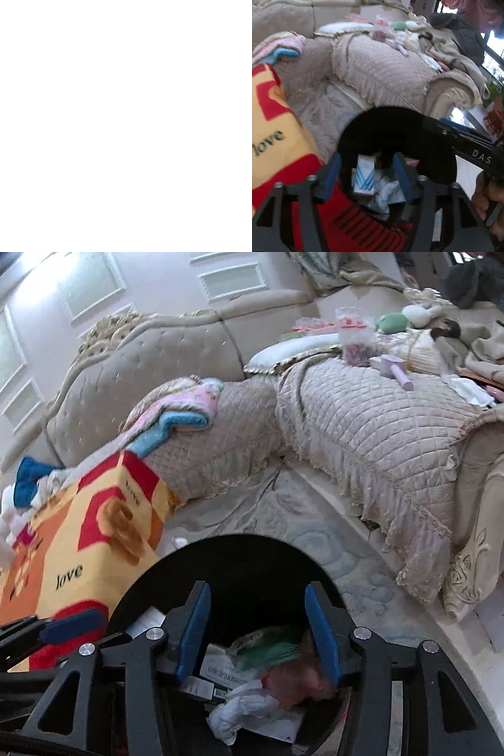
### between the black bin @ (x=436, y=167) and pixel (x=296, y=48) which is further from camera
Pixel (x=296, y=48) is more distant.

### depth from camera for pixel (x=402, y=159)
Approximately 105 millimetres.

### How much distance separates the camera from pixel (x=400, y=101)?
640 millimetres from the camera.

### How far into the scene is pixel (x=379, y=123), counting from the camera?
Around 240 millimetres.

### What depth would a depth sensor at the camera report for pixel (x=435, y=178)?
203 millimetres or so.

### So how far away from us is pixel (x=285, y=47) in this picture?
It's about 492 millimetres away.

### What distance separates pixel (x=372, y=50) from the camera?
Estimated at 680 millimetres.

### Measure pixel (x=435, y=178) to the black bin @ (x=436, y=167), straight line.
I get 23 millimetres.

